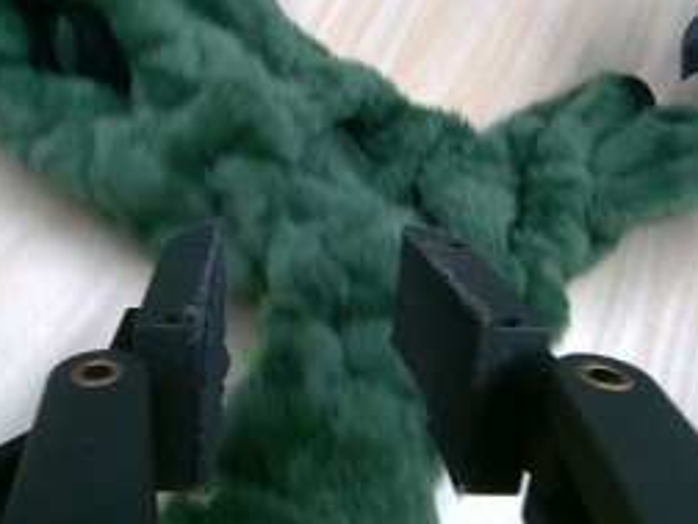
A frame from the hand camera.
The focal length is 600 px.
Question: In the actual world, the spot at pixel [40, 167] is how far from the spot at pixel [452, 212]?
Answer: 4.8 inches

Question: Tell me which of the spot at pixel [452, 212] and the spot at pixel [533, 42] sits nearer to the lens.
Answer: The spot at pixel [452, 212]

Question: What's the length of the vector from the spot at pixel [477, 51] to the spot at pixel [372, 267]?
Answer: 6.0 inches

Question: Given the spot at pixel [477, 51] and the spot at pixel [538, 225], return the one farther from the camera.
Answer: The spot at pixel [477, 51]

